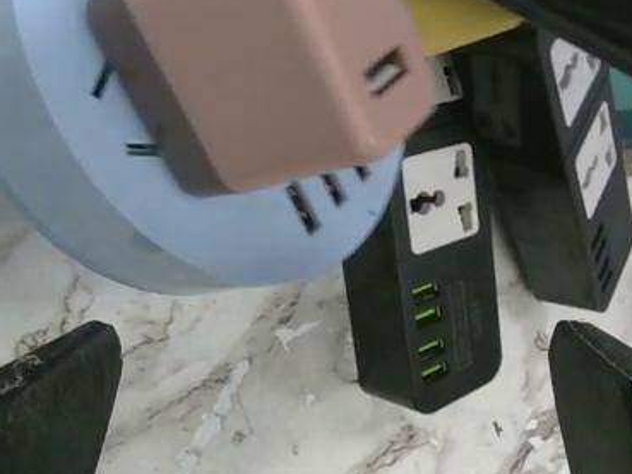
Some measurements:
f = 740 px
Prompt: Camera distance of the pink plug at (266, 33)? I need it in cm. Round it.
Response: 11 cm.

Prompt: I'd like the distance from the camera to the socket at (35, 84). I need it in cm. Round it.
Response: 12 cm.

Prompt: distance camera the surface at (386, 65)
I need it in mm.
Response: 117 mm.

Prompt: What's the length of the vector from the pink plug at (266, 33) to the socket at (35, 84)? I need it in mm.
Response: 40 mm.

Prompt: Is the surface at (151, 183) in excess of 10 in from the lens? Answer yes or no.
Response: No.

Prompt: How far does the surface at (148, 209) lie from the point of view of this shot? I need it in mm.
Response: 131 mm.

